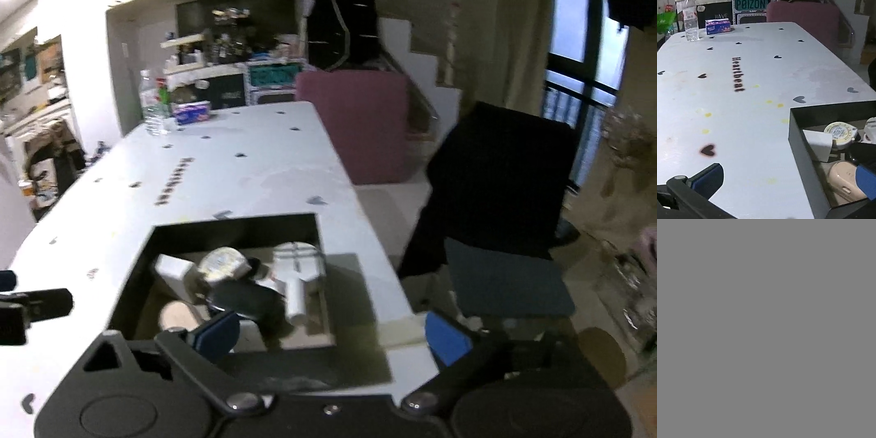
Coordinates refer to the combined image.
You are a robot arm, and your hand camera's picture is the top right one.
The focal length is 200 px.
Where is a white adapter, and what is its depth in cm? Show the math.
Location: (821, 143)
Edge pixels: (815, 155), (818, 131)
Apparent size = sqrt((818 - 815)**2 + (155 - 131)**2) = 24 px
Real size ~ 3.6 cm
Distance from the camera = focal length * real size / apparent size = 200 * 3.6 / 24 = 30.0 cm
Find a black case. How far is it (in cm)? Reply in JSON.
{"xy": [868, 155], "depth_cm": 29.2}
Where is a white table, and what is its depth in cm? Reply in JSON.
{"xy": [725, 94], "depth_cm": 45.5}
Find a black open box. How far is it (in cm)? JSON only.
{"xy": [798, 135], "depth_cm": 27.6}
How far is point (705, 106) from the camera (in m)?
0.414
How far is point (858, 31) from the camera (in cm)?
217.3
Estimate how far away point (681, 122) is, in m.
0.371
